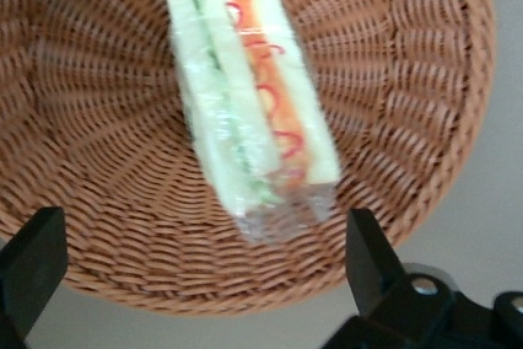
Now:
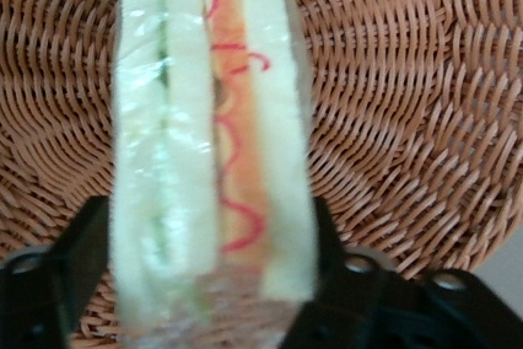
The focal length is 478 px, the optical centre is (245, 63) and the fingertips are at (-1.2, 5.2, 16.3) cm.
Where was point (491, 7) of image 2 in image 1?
[418, 16]
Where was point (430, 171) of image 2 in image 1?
[390, 144]
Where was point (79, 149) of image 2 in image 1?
[122, 146]
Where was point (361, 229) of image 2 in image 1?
[343, 196]
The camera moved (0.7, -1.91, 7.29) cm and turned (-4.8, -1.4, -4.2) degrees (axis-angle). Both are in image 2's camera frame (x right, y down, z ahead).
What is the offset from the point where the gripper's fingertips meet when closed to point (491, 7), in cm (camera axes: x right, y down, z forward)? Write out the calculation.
Same point in image 1: (418, 16)
Lens distortion: small
Without the rotation = (418, 16) rotated by (4.8, 1.4, 4.2) degrees = (438, -12)
Shift in x = 438 - 491 = -53 px
Pixels from centre = 438 - 245 = 193 px
Depth = (focal length * move right - pixels from centre * move ahead) / shift = (478 * 0.7 - 193 * 7.29) / (-53) = (334.6 - 1406.97) / (-53) = -1072.37 / (-53) = 20.2 cm
Right of the camera = (x - centre x) * depth / focal length = (491 - 245) * 20.2 / 478 = 10.4 cm
Down from the camera = (y - centre y) * depth / focal length = (7 - 63) * 20.2 / 478 = -2.4 cm
Offset = (right, down, depth) - fingertips = (10.4, -2.4, 20.2) - (-1.2, 5.2, 16.3) = (11.6, -7.6, 3.9) cm
Is that point where the fingertips would close? no
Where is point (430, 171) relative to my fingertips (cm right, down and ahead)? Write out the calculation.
Same point in image 1: (390, 144)
Lens distortion: small
Without the rotation = (390, 144) rotated by (4.8, 1.4, 4.2) degrees = (396, 115)
Shift in y = 115 - 171 = -56 px
Pixels from centre = 115 - 63 = 52 px
Depth = (focal length * move down - pixels from centre * move ahead) / shift = (478 * (-1.91) - 52 * 7.29) / (-56) = (-912.98 - 379.08) / (-56) = -1292.06 / (-56) = 23.1 cm
Right of the camera = (x - centre x) * depth / focal length = (430 - 245) * 23.1 / 478 = 8.9 cm
Down from the camera = (y - centre y) * depth / focal length = (171 - 63) * 23.1 / 478 = 5.2 cm
Offset = (right, down, depth) - fingertips = (8.9, 5.2, 23.1) - (-1.2, 5.2, 16.3) = (10.1, 0.0, 6.8) cm
Is that point where the fingertips would close? no
